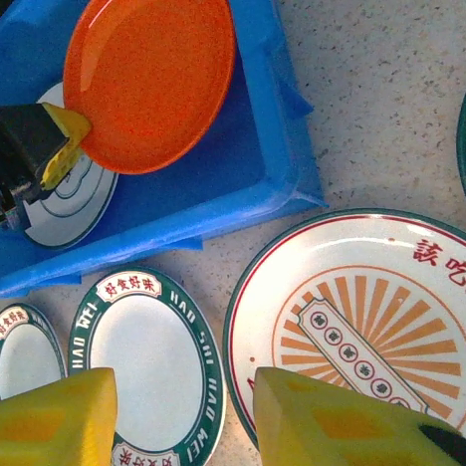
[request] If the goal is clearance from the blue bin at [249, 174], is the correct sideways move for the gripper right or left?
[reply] Left.
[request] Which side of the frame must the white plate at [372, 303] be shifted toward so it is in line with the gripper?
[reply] Left.
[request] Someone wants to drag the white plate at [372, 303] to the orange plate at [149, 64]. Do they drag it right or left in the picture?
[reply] Left.
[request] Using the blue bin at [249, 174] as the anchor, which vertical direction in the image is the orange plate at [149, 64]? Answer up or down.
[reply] Up.
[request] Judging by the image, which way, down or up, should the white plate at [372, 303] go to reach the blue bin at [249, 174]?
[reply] Up.
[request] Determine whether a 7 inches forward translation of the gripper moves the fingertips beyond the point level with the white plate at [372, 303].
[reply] Yes.
